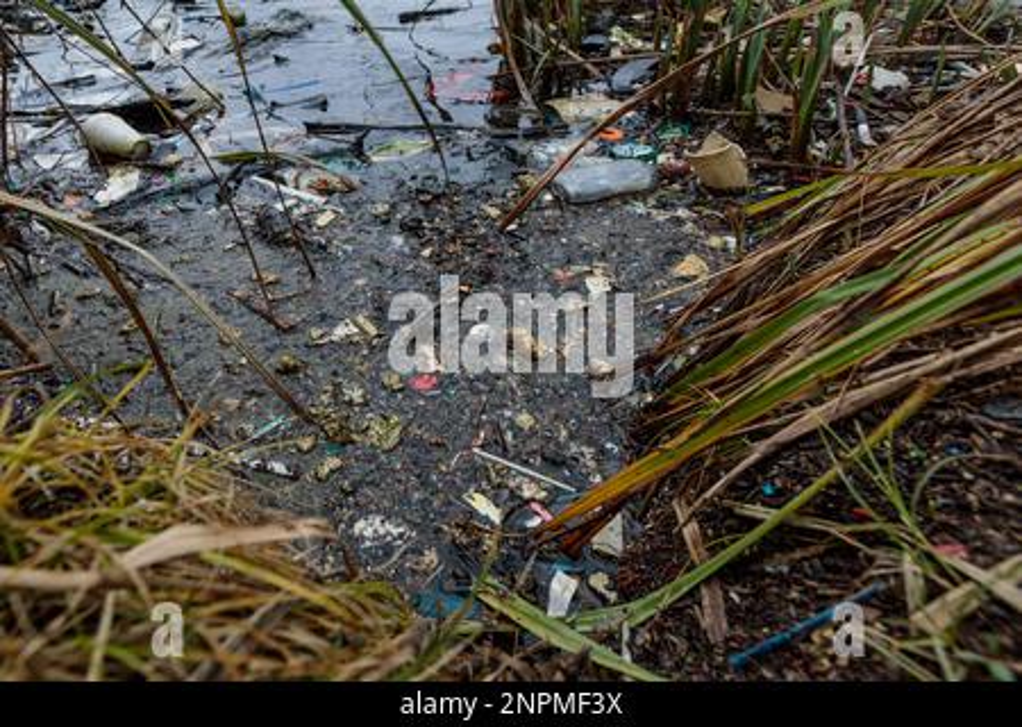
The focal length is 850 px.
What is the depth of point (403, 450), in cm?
114.3
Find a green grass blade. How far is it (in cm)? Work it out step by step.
Pixel: (557, 630)
Endpoints: (480, 589), (664, 680)
Span in the image = √((664 - 480)² + (680 - 589)²) = 205 px
Actual span ≈ 20.7 cm
Depth = focal length × actual span / span in the image = 850 × 20.7 / 205 = 85.8 cm
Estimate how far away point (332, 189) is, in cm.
162.4
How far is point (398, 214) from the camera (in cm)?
155.1
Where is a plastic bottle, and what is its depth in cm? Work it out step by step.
Pixel: (605, 180)
Endpoints: (555, 187), (655, 173)
Span in the image = √((655 - 555)² + (187 - 173)²) = 101 px
Actual span ≈ 18.7 cm
Depth = focal length × actual span / span in the image = 850 × 18.7 / 101 = 157.4 cm
